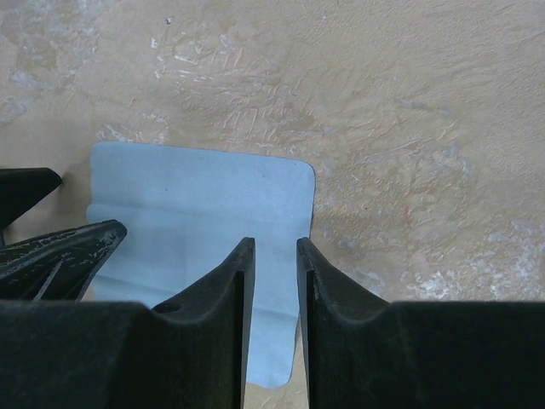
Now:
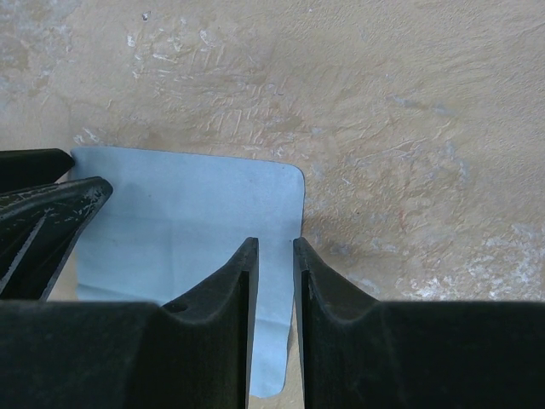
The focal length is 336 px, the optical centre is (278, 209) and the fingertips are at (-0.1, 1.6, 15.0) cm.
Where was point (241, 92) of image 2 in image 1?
[257, 92]
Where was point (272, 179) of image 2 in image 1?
[284, 175]
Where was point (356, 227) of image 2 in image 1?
[363, 221]
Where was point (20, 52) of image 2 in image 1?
[49, 52]
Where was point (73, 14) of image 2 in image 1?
[101, 18]
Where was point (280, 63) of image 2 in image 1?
[295, 66]
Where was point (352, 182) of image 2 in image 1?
[360, 179]
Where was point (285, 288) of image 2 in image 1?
[294, 280]
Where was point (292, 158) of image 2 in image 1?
[304, 155]
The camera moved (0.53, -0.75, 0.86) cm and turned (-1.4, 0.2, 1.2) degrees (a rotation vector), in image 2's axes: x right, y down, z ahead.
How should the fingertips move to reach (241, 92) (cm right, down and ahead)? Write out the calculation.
Match in image 1: (257, 92)
Lens distortion: small
With the camera's turn undone = (257, 92) rotated by (1.4, -0.2, -1.2) degrees = (253, 83)
Disparity in x = 253 - 241 = 12 px
Pixels from centre = 253 - 278 = -25 px
Depth = (focal length * move right - pixels from centre * move ahead) / disparity = (336 * 0.53 - (-25) * 0.86) / 12 = (178.08 - (-21.5)) / 12 = 199.58 / 12 = 16.6 cm
Right of the camera = (x - centre x) * depth / focal length = (241 - 278) * 16.6 / 336 = -1.8 cm
Down from the camera = (y - centre y) * depth / focal length = (92 - 209) * 16.6 / 336 = -5.8 cm
Offset = (right, down, depth) - fingertips = (-1.8, -5.8, 16.6) - (-0.1, 1.6, 15.0) = (-1.7, -7.4, 1.6) cm
Between the fingers? no
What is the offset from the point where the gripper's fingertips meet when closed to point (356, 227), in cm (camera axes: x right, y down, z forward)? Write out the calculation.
Match in image 1: (363, 221)
Lens distortion: small
With the camera's turn undone = (363, 221) rotated by (1.4, -0.2, -1.2) degrees = (362, 211)
Disparity in y = 211 - 227 = -16 px
Pixels from centre = 211 - 209 = 2 px
Depth = (focal length * move down - pixels from centre * move ahead) / disparity = (336 * (-0.75) - 2 * 0.86) / (-16) = (-252 - 1.72) / (-16) = -253.72 / (-16) = 15.9 cm
Right of the camera = (x - centre x) * depth / focal length = (356 - 278) * 15.9 / 336 = 3.7 cm
Down from the camera = (y - centre y) * depth / focal length = (227 - 209) * 15.9 / 336 = 0.9 cm
Offset = (right, down, depth) - fingertips = (3.7, 0.9, 15.9) - (-0.1, 1.6, 15.0) = (3.8, -0.7, 0.9) cm
Between the fingers? maybe
